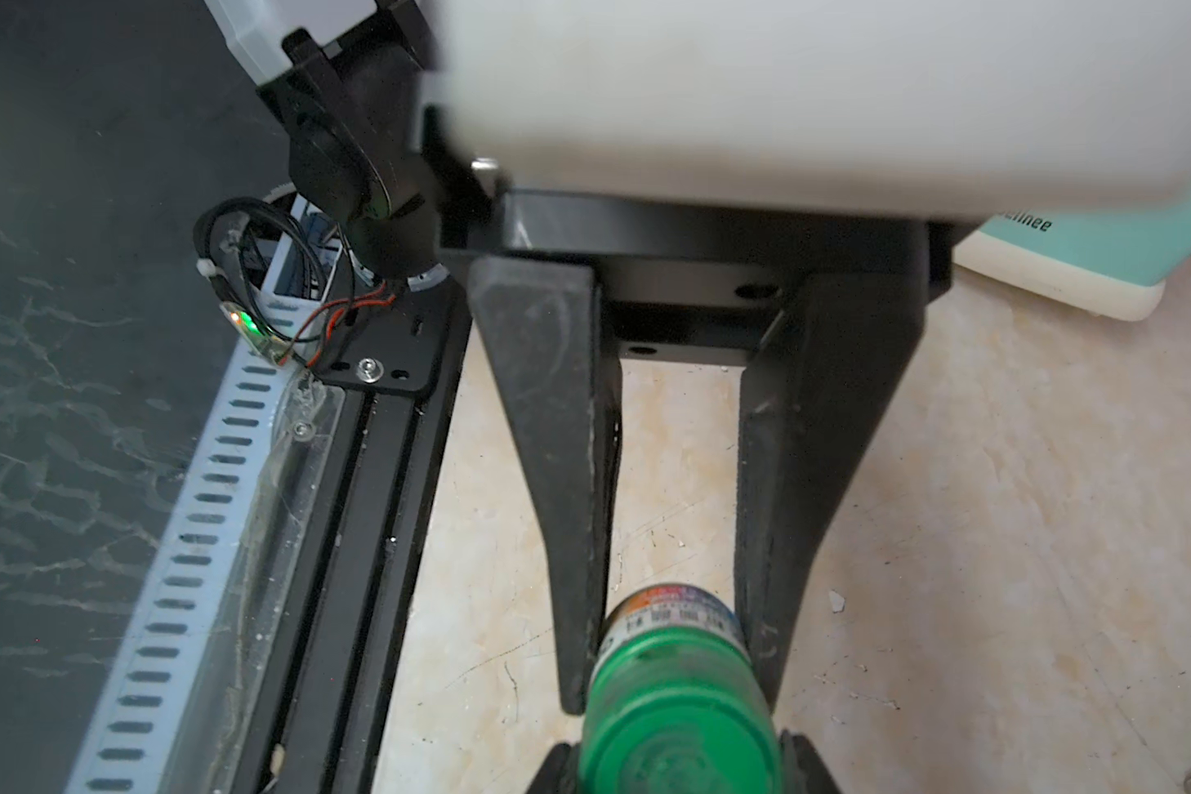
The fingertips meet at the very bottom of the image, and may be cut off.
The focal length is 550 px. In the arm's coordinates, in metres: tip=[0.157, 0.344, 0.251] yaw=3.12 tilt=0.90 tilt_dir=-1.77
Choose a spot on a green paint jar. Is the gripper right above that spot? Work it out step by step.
Green paint jar: at (680, 750)
Going straight down, the gripper lands at: (677, 771)
Error right in the image ≈ -0.002 m
Error up in the image ≈ 0.003 m
Image right, in the arm's axes = (cos(yaw), sin(yaw)) = (cos(3.12), sin(3.12)) = (-1.000, 0.022)
Image up, in the arm's axes = (-sin(yaw), cos(yaw)) = (-0.022, -1.000)
Move = error right · image right + error up · image up = -0.002 · (-1.000, 0.022) + 0.003 · (-0.022, -1.000) = (0.002, -0.003) m
Target = tip + move = (0.157, 0.344) + (0.002, -0.003) = (0.159, 0.341) m
Length of the move = √(0.002² + (-0.003)²) = 0.004 m
Lined up (within 0.02 m)? 0.004 < 0.02, so yes
